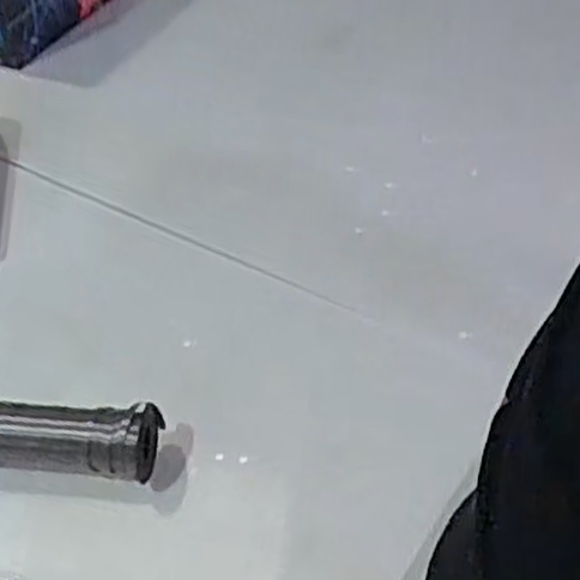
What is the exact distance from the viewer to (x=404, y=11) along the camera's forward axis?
118.7 cm

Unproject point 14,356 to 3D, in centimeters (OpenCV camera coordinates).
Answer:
(-19.0, 4.7, 59.7)

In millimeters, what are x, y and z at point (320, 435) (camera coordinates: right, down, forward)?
(20, 95, 566)

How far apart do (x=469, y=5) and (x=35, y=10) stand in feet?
1.806

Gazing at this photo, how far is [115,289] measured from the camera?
0.648 m

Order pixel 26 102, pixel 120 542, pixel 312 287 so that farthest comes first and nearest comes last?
1. pixel 26 102
2. pixel 312 287
3. pixel 120 542

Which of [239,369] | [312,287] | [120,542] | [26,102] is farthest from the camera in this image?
[26,102]

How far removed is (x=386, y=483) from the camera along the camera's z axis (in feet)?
1.744

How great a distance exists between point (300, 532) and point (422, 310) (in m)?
0.201

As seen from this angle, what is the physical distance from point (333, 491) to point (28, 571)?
18.6cm

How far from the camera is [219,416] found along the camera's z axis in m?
0.567

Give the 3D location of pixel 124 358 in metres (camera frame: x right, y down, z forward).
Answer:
(-0.115, 0.049, 0.603)

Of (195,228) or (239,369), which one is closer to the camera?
(239,369)

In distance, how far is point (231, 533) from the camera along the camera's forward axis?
50.5 centimetres

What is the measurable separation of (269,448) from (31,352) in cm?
18.2

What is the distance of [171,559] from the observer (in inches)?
19.51

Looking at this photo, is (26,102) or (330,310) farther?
(26,102)

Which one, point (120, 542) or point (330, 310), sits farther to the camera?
point (330, 310)

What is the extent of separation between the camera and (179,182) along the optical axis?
2.433 feet

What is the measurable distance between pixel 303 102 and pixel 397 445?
0.717 meters

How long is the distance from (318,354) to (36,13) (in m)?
0.499

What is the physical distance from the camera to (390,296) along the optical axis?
645 millimetres

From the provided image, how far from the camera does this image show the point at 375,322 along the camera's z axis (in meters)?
0.631
